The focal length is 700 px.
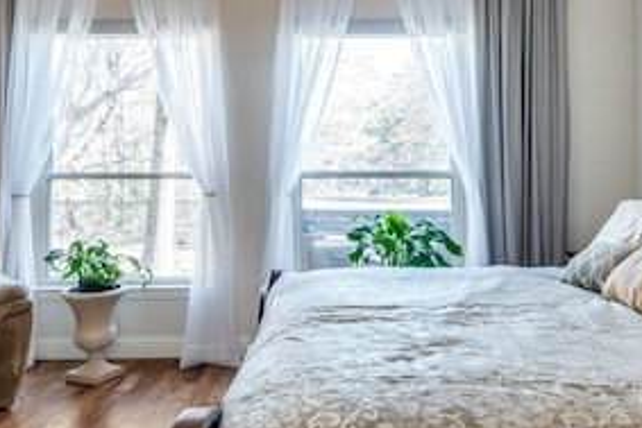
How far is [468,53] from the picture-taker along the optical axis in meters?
4.03

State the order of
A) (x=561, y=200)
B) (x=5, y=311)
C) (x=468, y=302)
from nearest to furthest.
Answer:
(x=468, y=302), (x=5, y=311), (x=561, y=200)

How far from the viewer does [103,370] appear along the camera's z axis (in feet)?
13.0

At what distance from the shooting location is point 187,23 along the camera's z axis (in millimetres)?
4055

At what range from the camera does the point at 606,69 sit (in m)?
4.09

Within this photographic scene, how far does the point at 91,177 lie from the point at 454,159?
219 centimetres

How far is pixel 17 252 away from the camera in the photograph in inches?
164

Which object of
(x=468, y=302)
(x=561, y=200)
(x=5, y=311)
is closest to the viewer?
(x=468, y=302)

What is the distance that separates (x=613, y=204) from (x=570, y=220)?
27 centimetres

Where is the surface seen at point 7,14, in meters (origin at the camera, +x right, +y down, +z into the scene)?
(-1.83, -1.17, 4.07)

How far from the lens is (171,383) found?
3.88 metres

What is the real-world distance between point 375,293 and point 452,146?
6.13 feet

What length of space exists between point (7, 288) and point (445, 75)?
8.43ft

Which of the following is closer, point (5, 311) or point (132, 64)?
point (5, 311)

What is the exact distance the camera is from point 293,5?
405cm

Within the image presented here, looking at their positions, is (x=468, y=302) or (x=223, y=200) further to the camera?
(x=223, y=200)

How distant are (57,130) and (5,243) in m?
0.72

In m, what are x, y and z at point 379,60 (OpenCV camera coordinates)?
(0.36, -0.95, 4.21)

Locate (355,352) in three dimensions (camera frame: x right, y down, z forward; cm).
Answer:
(8, 32, 169)

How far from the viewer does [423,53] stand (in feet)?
13.2

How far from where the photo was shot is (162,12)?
160 inches

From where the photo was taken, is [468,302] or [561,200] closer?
[468,302]

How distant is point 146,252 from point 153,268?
0.35 feet
